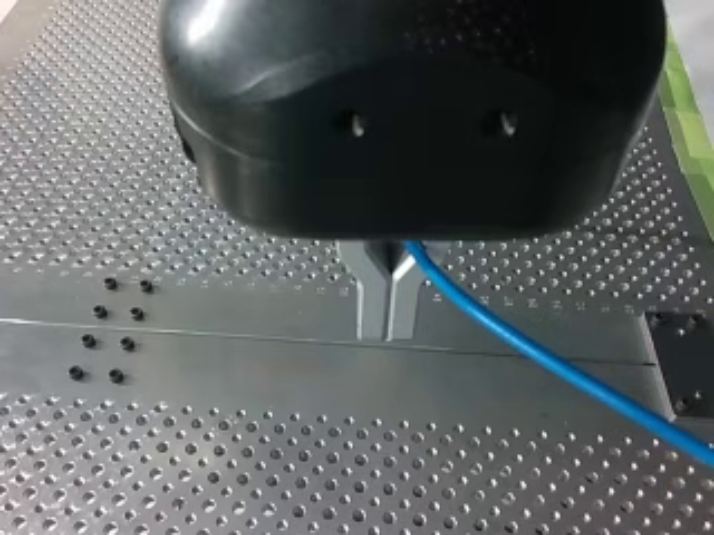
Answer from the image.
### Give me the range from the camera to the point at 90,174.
66.3 cm

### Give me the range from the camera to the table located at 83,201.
63.7 cm

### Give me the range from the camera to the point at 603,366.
53.7 cm

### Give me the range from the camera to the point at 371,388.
51.2 cm

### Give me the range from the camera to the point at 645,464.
48.3 cm

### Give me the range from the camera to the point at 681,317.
56.9 cm

